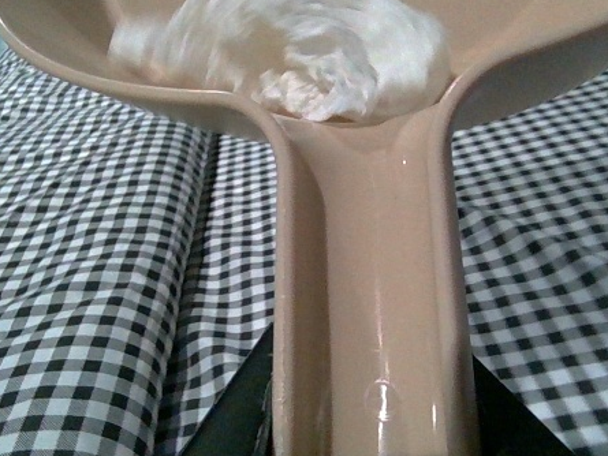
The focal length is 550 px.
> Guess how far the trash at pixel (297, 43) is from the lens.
approximately 0.146 meters
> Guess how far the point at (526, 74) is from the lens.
approximately 0.098 meters
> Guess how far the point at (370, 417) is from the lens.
approximately 0.082 meters
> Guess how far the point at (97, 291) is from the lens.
approximately 0.406 meters
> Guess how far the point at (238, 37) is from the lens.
approximately 0.156 meters
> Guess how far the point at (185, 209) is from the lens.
approximately 0.550 meters
